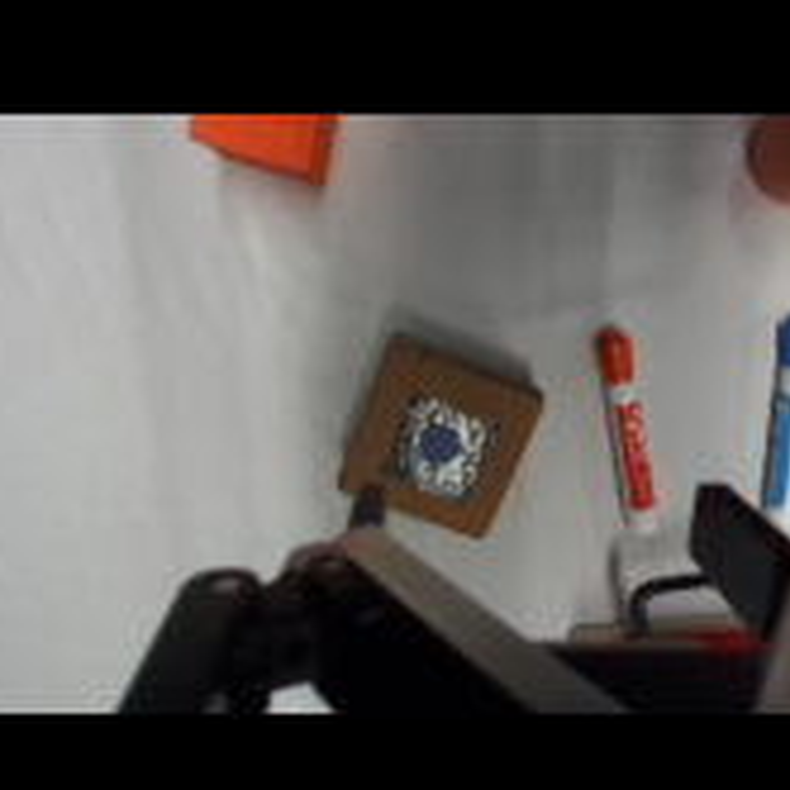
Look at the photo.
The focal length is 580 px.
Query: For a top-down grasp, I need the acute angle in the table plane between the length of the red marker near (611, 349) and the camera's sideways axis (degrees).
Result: 75°
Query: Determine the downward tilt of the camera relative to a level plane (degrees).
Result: 78°
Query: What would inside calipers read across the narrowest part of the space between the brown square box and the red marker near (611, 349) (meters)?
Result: 0.04 metres
